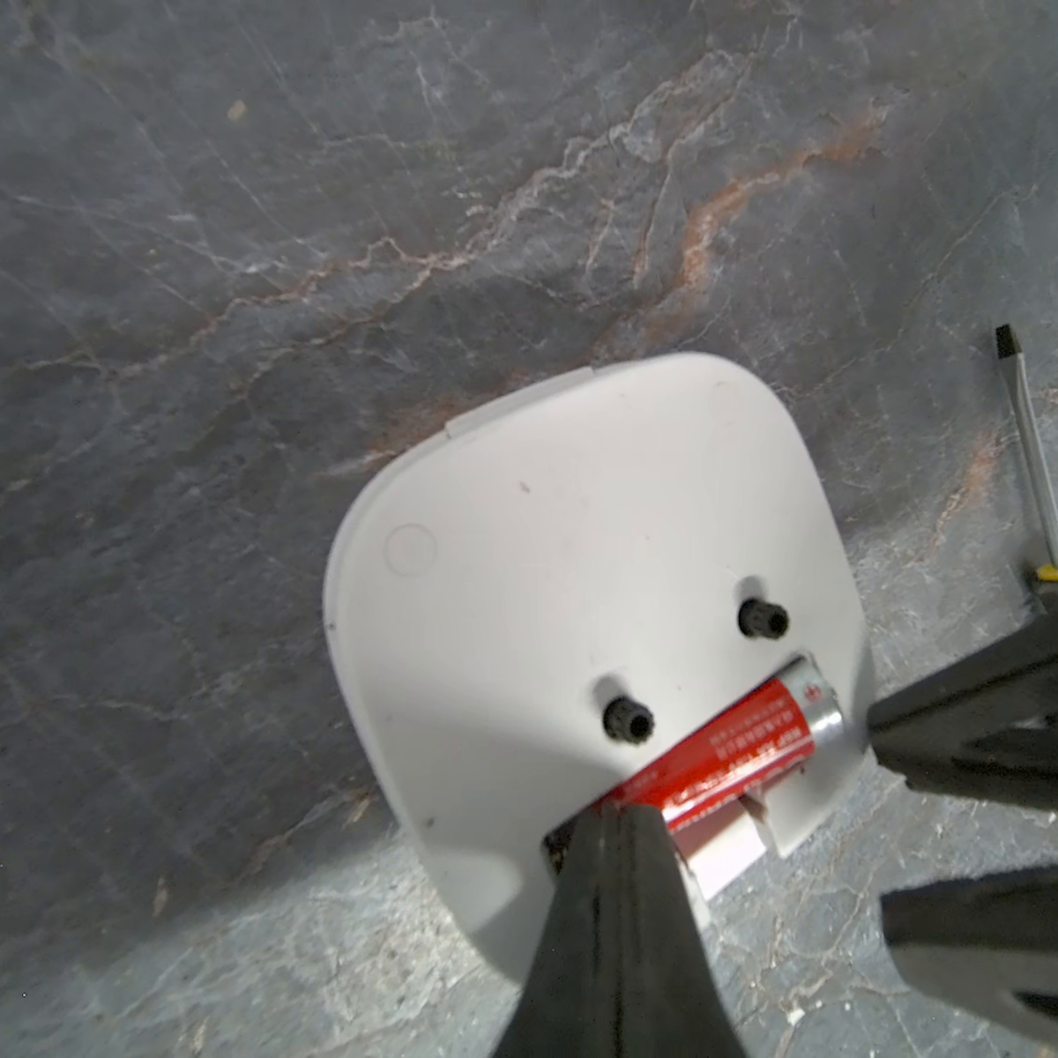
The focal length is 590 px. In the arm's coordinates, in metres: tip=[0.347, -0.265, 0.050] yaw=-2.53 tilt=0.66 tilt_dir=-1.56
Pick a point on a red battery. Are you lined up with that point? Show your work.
Red battery: pixel (771, 733)
Spot straight below the gripper: (541, 768)
Offset right in the image ~ 0.030 m
Offset up in the image ~ 0.015 m
Image right, in the arm's axes = (cos(yaw), sin(yaw)) = (cos(-2.53), sin(-2.53)) = (-0.819, -0.574)
Image up, in the arm's axes = (-sin(yaw), cos(yaw)) = (0.574, -0.819)
Move = offset right * image right + offset up * image up = 0.030 * (-0.819, -0.574) + 0.015 * (0.574, -0.819) = (-0.016, -0.030) m
Target = tip + move = (0.347, -0.265) + (-0.016, -0.030) = (0.331, -0.295) m
Length of the move = sqrt((-0.016)**2 + (-0.030)**2) = 0.034 m
Lined up (within 0.02 m)? 0.034 >= 0.02, so no
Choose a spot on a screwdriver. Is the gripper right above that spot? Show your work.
Screwdriver: pixel (1046, 578)
Spot straight below the gripper: (541, 768)
Offset right in the image ~ 0.162 m
Offset up in the image ~ 0.036 m
Image right, in the arm's axes = (cos(yaw), sin(yaw)) = (cos(-2.53), sin(-2.53)) = (-0.819, -0.574)
Image up, in the arm's axes = (-sin(yaw), cos(yaw)) = (0.574, -0.819)
Move = offset right * image right + offset up * image up = 0.162 * (-0.819, -0.574) + 0.036 * (0.574, -0.819) = (-0.112, -0.122) m
Target = tip + move = (0.347, -0.265) + (-0.112, -0.122) = (0.235, -0.387) m
Length of the move = sqrt((-0.112)**2 + (-0.122)**2) = 0.166 m
Lined up (within 0.02 m)? 0.166 >= 0.02, so no
